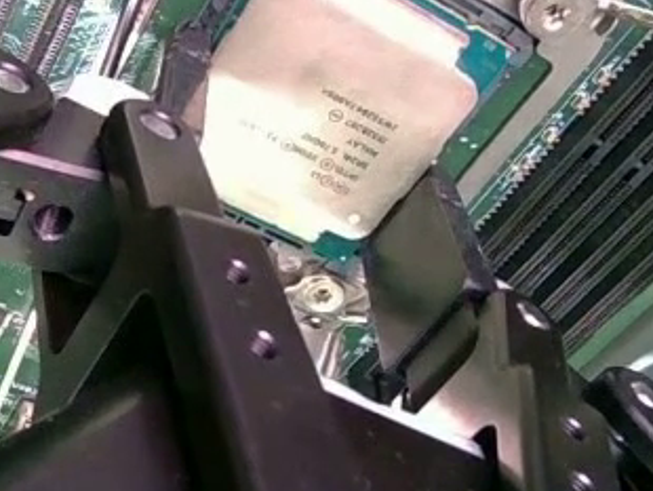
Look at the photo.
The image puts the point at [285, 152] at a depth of 147 millimeters.
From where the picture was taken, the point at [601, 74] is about 152 millimeters away.
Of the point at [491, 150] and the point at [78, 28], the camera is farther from the point at [491, 150].
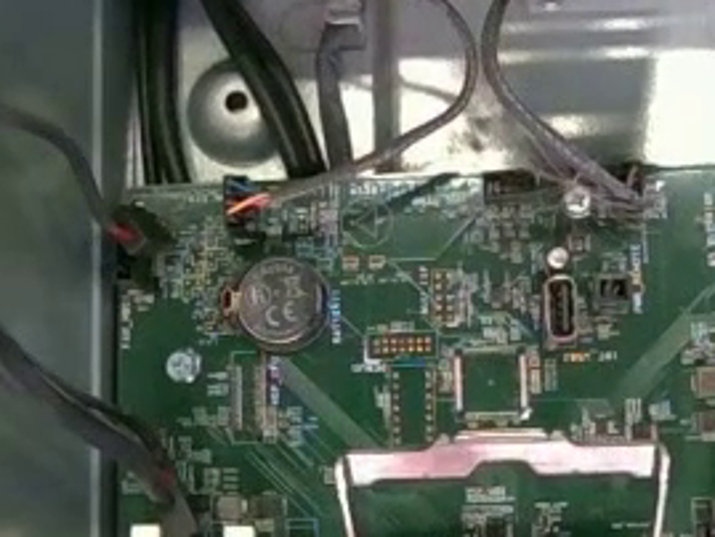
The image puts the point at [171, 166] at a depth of 277 millimeters.
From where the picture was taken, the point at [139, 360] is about 256 millimeters away.
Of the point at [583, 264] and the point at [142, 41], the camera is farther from the point at [142, 41].
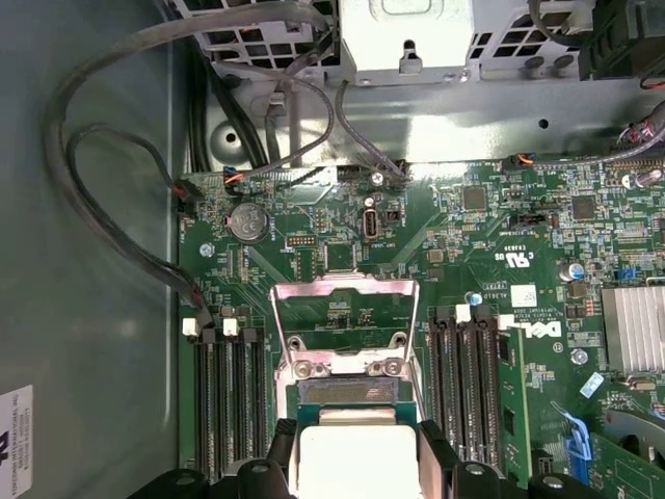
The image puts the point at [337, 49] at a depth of 182 millimeters.
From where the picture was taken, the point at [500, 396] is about 206 millimeters away.
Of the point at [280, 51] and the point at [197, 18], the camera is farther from the point at [280, 51].
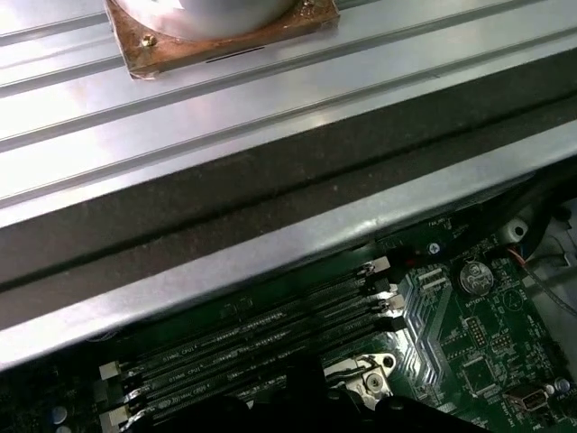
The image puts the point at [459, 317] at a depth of 203 millimeters.
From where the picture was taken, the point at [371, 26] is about 276 millimeters away.
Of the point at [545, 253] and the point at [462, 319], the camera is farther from the point at [545, 253].
